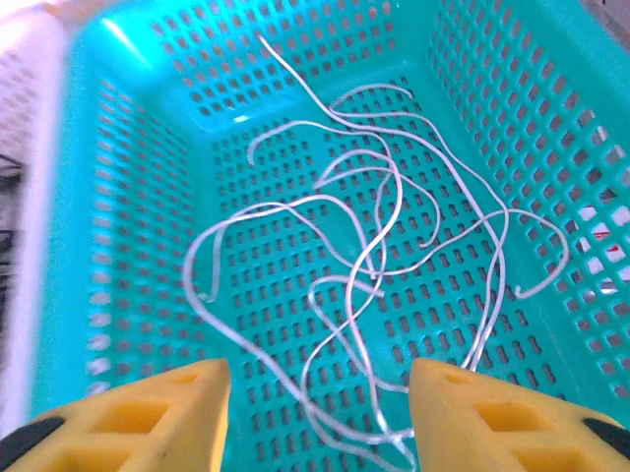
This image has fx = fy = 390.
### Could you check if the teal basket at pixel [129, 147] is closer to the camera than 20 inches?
Yep.

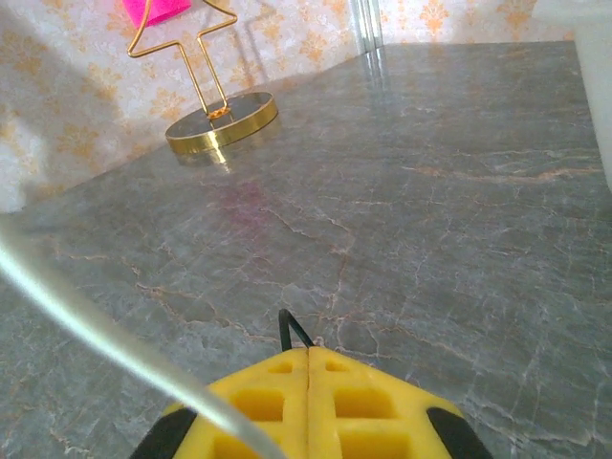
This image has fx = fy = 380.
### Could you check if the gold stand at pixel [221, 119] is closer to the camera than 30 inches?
Yep.

